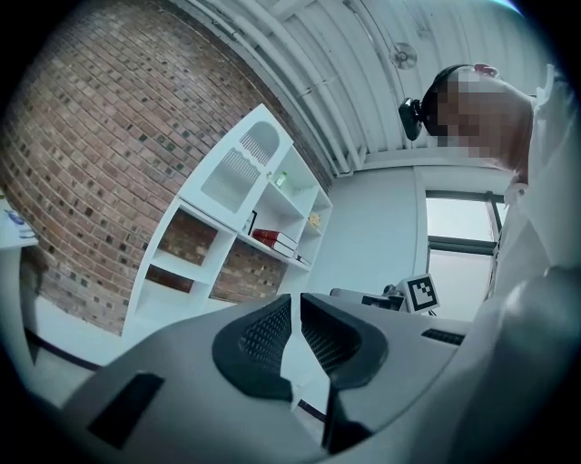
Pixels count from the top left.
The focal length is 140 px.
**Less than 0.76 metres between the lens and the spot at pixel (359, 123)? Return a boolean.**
False

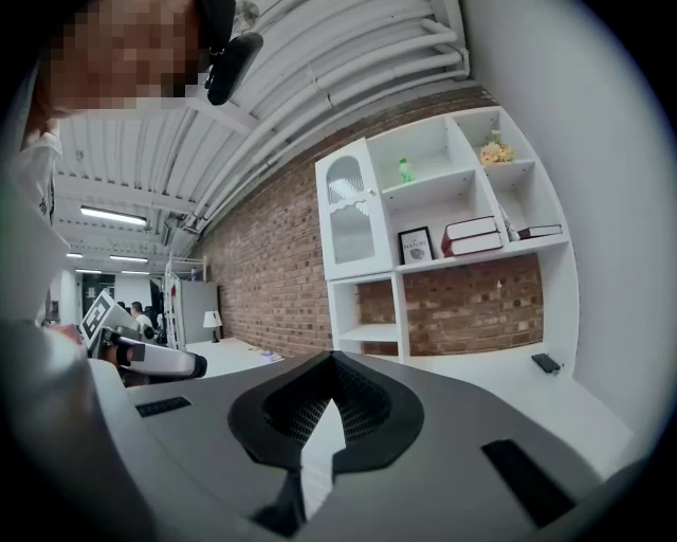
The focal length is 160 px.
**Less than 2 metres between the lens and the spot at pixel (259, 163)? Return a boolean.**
True

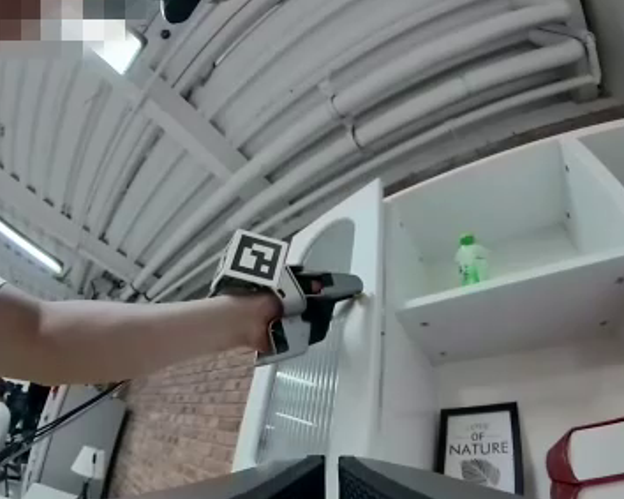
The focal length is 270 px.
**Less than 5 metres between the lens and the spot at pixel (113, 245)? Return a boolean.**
True

